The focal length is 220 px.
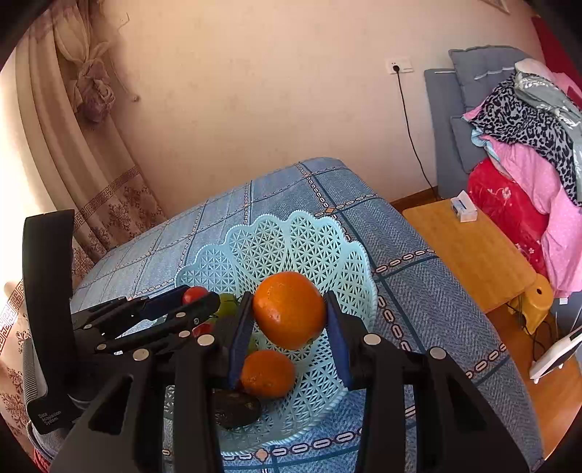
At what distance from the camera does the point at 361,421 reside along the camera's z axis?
10.9 cm

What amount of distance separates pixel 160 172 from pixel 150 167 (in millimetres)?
73

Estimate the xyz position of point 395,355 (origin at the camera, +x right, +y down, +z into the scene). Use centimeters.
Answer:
(3.8, 4.1, 6.6)

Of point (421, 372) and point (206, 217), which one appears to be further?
point (206, 217)

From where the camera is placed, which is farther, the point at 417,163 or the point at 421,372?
the point at 417,163

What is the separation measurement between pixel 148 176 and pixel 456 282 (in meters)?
1.368

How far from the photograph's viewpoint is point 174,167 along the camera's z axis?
3.473ft

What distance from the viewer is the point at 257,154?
42.91 inches

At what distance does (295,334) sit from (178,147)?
1200 mm

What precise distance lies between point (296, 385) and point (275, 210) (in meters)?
0.260

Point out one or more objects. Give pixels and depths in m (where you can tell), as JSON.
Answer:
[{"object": "large orange", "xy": [288, 309], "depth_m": 0.101}, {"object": "dark fruit", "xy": [236, 409], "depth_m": 0.109}, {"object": "curtain", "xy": [84, 145]}, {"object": "light blue lattice basket", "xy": [291, 247], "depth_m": 0.228}, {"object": "small box", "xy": [464, 211], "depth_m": 0.728}, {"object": "red tomato", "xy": [194, 294], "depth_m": 0.179}]

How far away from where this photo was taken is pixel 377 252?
225mm

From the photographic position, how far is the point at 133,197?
0.995 meters

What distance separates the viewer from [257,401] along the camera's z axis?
121 mm

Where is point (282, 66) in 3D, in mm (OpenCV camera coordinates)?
(-30, -838, 844)

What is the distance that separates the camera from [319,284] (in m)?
0.199

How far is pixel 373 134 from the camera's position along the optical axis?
3.548 ft
